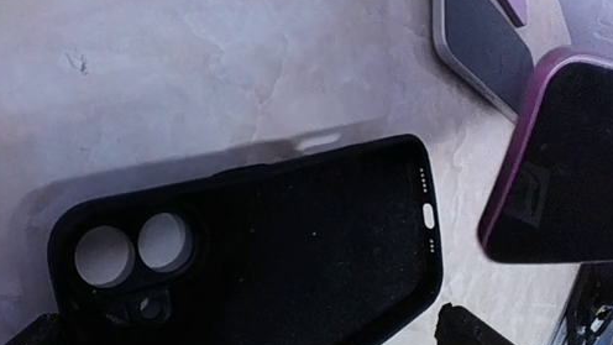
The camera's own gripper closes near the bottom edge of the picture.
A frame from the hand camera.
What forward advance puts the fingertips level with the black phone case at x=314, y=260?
Around 4.5 cm to go.
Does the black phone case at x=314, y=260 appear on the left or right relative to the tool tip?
Right!
